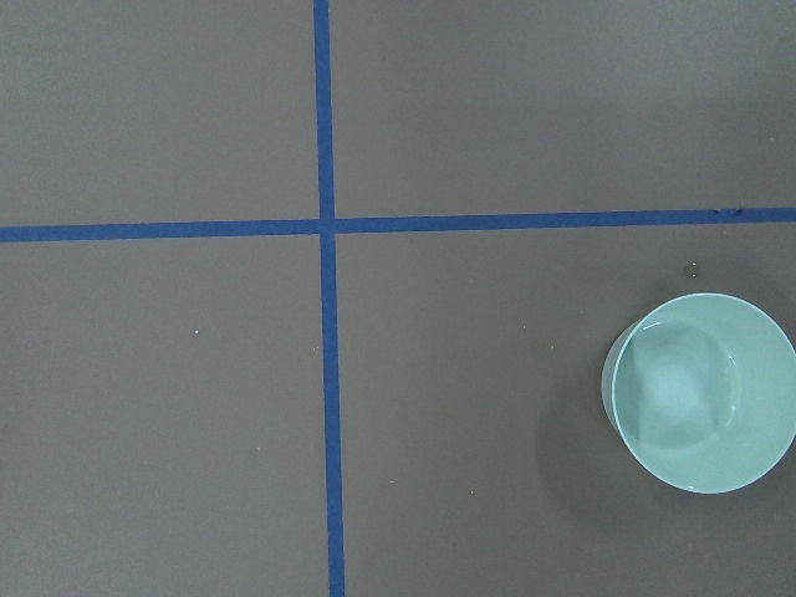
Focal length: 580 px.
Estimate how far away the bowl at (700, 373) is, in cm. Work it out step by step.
Physical size ≈ 12.2 cm
Edge pixels: (698, 294), (698, 491)
Size in pixels = 491 - 294 = 197 px
Distance = focal length × physical size / size in pixels = 580 × 12.2 / 197 = 35.9 cm
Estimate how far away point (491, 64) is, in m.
0.39
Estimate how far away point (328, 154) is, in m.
0.38
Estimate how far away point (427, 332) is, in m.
0.38
